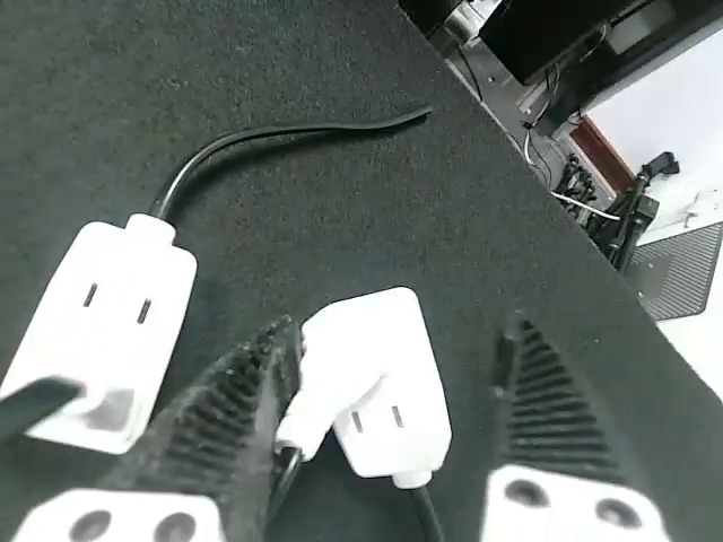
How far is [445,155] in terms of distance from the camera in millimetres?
192

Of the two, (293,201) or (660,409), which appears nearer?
(293,201)

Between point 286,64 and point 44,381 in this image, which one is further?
point 286,64

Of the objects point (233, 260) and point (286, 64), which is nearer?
point (233, 260)

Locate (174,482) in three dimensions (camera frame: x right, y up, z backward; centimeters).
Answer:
(-2.8, -3.4, -7.9)

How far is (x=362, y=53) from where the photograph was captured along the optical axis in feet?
0.62

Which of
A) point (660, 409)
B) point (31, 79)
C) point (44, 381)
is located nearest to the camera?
point (44, 381)

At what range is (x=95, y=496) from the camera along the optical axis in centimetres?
7.4

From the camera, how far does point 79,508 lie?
7.2 centimetres

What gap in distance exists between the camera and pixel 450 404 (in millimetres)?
162

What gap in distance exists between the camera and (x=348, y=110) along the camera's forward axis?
0.587 ft

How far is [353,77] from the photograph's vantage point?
184 mm

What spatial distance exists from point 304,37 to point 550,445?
0.499 feet

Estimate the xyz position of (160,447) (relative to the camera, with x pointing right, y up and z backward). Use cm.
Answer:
(-3.2, -3.0, -8.5)

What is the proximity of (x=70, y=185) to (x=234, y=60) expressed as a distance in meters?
0.07

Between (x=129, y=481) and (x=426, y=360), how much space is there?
2.70 inches

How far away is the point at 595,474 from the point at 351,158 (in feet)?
0.40

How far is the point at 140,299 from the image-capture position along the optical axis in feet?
0.38

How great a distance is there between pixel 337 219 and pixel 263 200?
24mm

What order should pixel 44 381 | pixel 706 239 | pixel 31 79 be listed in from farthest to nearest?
1. pixel 706 239
2. pixel 31 79
3. pixel 44 381

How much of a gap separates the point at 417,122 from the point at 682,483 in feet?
0.56

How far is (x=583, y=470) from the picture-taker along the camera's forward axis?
0.271 ft

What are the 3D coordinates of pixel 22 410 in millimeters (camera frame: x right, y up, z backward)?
(-59, -26, -92)
